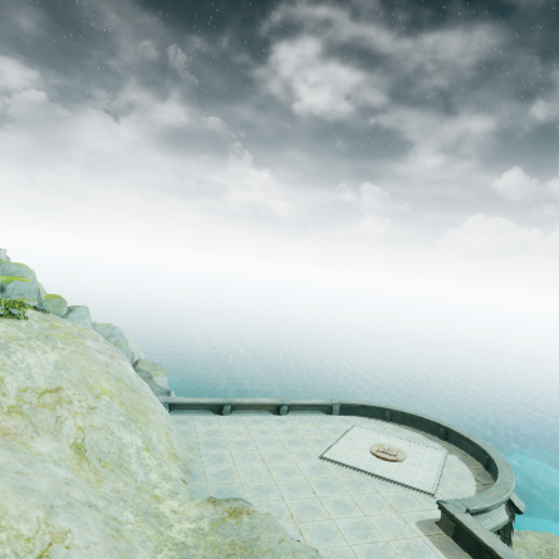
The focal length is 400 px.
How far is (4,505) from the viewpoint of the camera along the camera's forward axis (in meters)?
10.2

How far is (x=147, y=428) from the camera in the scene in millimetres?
18294

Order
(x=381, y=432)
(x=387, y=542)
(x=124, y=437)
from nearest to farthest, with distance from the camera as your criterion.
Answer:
(x=387, y=542) < (x=124, y=437) < (x=381, y=432)

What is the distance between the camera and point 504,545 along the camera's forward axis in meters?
13.9

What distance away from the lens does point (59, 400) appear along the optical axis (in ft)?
51.4

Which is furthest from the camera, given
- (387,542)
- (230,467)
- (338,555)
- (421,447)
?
(421,447)

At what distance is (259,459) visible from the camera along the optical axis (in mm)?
20348

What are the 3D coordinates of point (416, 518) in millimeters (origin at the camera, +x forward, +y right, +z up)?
(16636, 5628, -9653)

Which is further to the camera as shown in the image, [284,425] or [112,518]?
[284,425]

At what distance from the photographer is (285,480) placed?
61.0ft

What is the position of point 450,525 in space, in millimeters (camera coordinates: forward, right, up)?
(15797, 6675, -9494)

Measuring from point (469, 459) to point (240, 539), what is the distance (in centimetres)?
1516

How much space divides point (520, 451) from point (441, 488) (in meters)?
53.8

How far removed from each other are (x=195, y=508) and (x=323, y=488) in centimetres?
576

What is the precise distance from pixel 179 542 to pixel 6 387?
25.5 feet

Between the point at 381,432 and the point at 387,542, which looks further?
the point at 381,432

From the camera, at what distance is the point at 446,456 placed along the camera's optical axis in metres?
22.8

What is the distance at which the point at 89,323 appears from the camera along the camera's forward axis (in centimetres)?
2792

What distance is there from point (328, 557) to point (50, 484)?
9.00m

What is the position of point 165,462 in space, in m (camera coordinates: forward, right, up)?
(17.62, -4.70, -7.62)

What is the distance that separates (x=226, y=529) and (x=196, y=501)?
234 centimetres

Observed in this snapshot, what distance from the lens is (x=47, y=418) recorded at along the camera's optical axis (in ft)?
48.8

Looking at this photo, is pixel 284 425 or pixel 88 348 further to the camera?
pixel 284 425
